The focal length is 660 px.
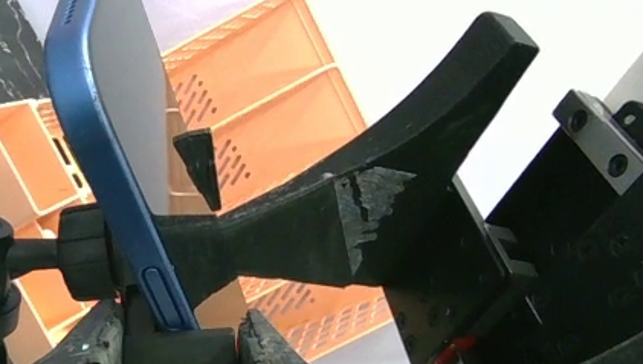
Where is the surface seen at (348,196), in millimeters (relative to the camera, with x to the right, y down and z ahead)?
(8, 5, 213)

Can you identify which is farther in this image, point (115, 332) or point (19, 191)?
point (19, 191)

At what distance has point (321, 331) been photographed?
0.68 metres

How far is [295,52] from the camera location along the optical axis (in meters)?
0.70

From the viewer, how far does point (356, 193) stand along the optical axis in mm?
214

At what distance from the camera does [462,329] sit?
0.21 metres

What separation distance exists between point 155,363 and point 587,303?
11.0 centimetres

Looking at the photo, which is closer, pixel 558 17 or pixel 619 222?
pixel 619 222

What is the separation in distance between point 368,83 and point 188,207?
22.54 inches

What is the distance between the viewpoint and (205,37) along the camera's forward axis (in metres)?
0.65

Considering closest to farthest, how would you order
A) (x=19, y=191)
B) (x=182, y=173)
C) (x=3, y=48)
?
(x=182, y=173) < (x=19, y=191) < (x=3, y=48)

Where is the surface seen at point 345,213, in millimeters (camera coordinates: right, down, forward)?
(7, 10, 217)

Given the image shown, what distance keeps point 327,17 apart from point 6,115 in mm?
355

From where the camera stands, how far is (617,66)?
67.9cm

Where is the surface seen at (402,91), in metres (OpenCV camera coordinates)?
(0.078, -0.091, 0.710)

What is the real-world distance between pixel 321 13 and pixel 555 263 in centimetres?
54.2

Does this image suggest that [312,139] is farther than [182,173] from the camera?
Yes

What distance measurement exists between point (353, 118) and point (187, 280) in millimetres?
587

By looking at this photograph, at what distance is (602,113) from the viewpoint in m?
0.19

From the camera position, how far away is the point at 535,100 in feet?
2.28

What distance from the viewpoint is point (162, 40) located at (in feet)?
2.40

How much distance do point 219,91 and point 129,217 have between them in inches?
24.46

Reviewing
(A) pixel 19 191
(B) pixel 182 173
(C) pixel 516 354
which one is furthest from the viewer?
(A) pixel 19 191
